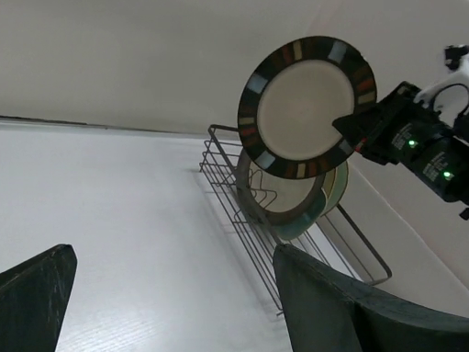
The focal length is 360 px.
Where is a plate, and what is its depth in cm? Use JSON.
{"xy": [316, 81], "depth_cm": 54.2}
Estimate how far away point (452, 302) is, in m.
0.726
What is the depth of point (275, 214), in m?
0.719
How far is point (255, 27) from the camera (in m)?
0.794
